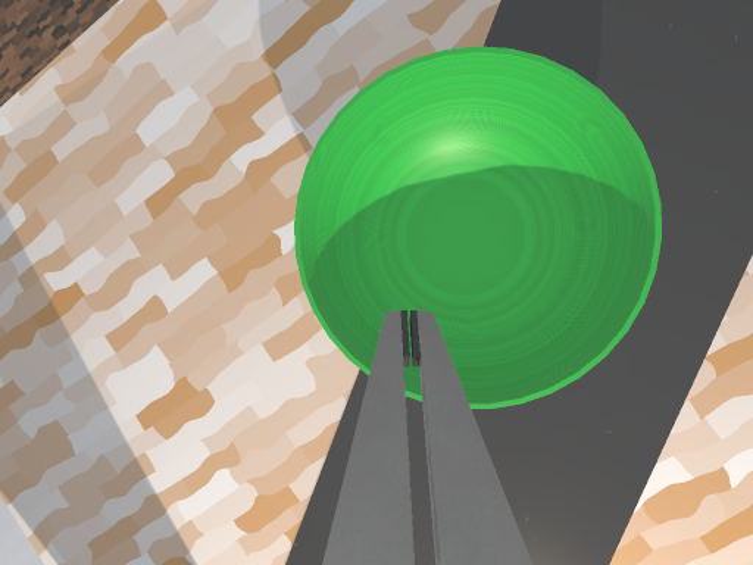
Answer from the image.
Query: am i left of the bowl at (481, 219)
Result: yes
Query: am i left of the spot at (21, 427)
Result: no
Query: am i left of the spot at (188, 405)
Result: no
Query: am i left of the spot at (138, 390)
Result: no
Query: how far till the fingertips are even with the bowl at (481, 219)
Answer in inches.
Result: Roughly 6.9 in.
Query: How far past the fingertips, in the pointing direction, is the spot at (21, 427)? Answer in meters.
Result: The spot at (21, 427) is 0.120 m ahead.
